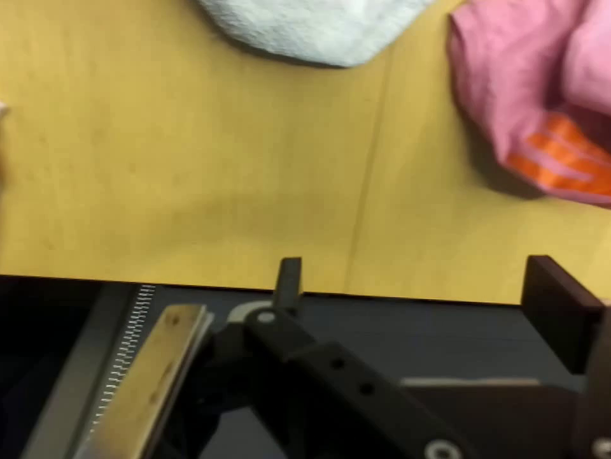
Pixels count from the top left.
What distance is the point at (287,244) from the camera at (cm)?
42.8 centimeters
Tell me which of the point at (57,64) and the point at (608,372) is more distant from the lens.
the point at (57,64)
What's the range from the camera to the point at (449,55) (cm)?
34.4 centimeters
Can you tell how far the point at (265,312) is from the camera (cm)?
12.0 centimeters
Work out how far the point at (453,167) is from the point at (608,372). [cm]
32.2 centimeters
